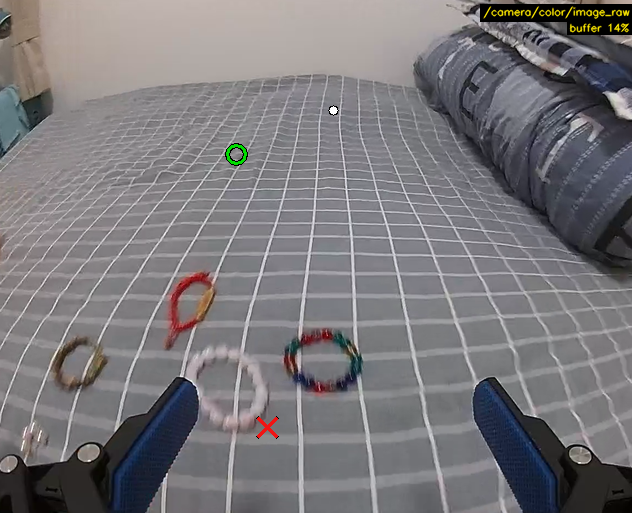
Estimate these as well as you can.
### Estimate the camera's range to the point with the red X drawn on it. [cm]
Maybe 22.3 centimeters.

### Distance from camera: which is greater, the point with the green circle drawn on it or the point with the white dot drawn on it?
The farther one is the point with the white dot drawn on it.

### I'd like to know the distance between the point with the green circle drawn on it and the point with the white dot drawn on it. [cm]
32.9 centimeters

